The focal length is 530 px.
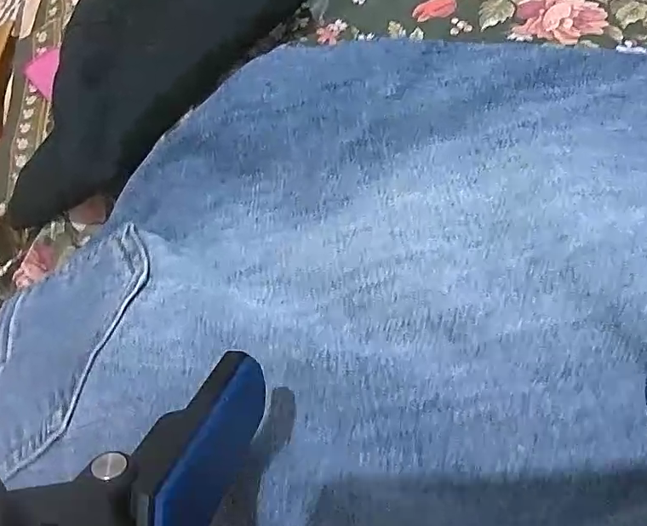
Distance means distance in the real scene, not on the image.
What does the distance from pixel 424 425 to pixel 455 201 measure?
0.077 metres

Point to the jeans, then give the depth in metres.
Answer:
[498,282], 0.140 metres

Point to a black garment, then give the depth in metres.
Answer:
(157, 52), 0.328 metres

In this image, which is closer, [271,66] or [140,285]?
[140,285]

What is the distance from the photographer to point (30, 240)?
0.351m

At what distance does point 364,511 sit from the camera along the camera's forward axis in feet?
0.364

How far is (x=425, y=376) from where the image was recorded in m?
0.129

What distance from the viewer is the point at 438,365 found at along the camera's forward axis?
13.0 centimetres

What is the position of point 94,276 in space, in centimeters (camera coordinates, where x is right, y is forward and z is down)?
(-10.4, 22.0, 0.7)

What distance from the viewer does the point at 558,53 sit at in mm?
196

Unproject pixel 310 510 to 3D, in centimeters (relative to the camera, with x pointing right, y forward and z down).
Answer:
(-0.6, 11.6, 5.9)

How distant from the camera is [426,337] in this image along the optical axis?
13.7 centimetres

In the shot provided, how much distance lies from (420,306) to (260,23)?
0.698 feet

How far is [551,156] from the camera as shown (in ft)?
0.543

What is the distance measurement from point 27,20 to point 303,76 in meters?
0.545

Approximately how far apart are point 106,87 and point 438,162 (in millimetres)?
279

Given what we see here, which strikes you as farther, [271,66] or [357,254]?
[271,66]

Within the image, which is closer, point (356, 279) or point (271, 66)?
point (356, 279)

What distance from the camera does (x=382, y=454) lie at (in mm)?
119
